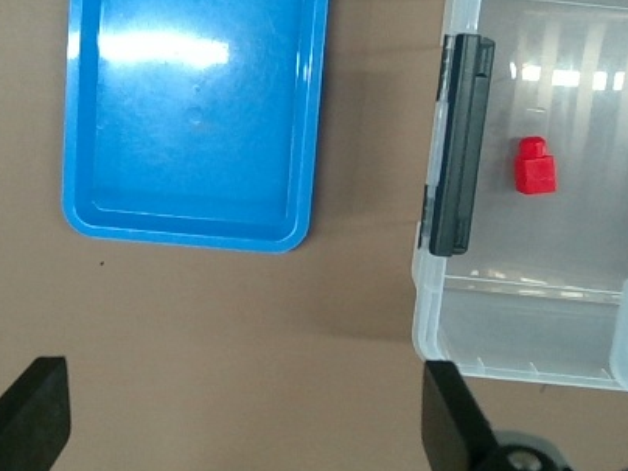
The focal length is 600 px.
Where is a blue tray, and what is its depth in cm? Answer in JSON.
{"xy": [199, 86], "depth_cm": 65.0}
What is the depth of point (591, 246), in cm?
65.9
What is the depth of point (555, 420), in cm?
68.5
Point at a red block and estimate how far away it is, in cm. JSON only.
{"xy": [533, 167], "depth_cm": 61.2}
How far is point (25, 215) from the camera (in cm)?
67.4
